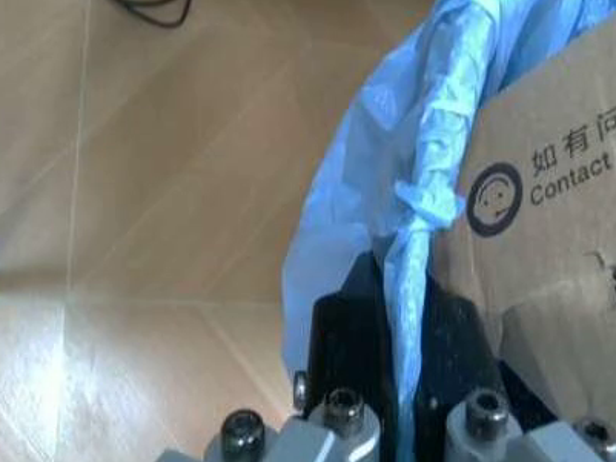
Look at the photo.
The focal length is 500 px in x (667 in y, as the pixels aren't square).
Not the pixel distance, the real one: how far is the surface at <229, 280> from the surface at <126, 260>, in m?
0.164
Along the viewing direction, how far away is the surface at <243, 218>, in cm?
88.8
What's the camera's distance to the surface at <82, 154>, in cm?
85.3
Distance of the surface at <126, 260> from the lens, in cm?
83.0
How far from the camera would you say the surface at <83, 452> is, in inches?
29.7
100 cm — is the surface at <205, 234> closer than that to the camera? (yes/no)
Yes.
